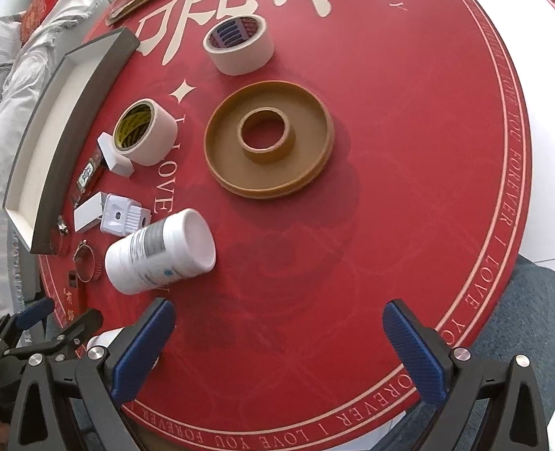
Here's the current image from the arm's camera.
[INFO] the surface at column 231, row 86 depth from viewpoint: 177 millimetres
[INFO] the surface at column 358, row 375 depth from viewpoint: 132 millimetres
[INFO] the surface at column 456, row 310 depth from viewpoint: 124 millimetres
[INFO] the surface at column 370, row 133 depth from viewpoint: 150 millimetres
